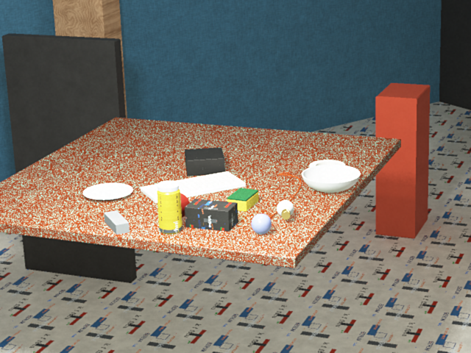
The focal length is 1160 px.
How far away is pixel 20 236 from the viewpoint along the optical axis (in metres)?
5.307

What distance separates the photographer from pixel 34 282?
4.801 meters

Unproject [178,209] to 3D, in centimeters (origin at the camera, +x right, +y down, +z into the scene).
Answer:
(-15.9, 9.1, 323.8)

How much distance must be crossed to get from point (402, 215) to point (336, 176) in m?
1.525

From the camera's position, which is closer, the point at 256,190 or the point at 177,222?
the point at 177,222

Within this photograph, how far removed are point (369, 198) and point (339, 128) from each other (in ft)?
4.035

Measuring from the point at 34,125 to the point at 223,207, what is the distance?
1.641m

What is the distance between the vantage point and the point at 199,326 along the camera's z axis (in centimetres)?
434.9

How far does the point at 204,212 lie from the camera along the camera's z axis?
128.52 inches

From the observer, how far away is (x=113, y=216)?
10.904ft

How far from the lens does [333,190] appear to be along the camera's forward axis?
3503mm

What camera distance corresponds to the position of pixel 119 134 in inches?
166.58

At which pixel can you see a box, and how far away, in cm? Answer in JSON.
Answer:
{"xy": [204, 161], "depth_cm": 372.7}

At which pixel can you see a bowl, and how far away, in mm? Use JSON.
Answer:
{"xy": [330, 177], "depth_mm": 3632}

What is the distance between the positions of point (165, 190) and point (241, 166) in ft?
2.123

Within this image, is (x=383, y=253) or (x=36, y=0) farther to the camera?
(x=36, y=0)

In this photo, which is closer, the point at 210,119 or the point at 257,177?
the point at 257,177

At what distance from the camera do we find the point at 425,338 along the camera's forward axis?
418.4 centimetres

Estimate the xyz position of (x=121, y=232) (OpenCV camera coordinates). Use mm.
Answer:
(-321, 159, 3271)
